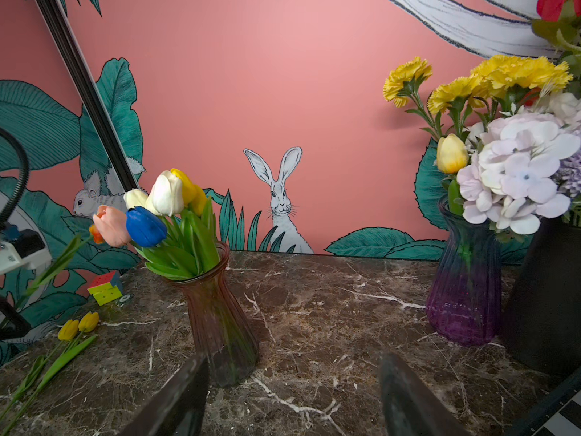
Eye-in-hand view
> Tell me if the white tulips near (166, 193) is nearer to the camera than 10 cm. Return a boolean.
false
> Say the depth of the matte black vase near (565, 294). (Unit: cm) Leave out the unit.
29.8
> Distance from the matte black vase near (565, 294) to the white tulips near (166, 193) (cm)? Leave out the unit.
49.6
